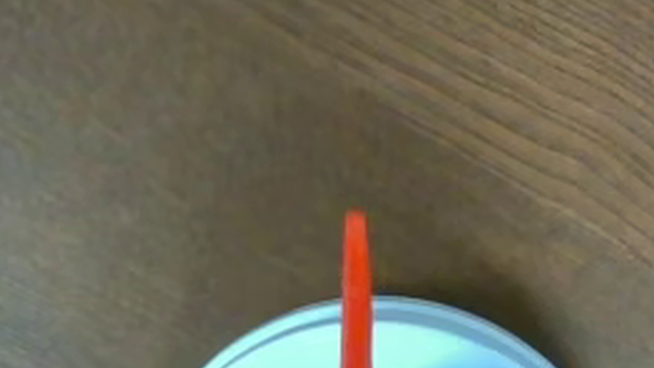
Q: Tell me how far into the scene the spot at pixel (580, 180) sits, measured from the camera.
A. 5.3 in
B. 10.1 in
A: B
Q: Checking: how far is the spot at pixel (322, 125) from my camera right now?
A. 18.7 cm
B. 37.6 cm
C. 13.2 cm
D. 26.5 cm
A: D
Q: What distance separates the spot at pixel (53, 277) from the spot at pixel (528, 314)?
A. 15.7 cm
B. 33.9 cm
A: A
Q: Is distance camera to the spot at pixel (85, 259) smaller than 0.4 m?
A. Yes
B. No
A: A
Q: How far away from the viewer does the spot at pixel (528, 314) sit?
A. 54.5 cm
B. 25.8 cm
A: B
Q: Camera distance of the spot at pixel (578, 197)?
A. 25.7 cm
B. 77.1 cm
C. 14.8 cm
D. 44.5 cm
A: A
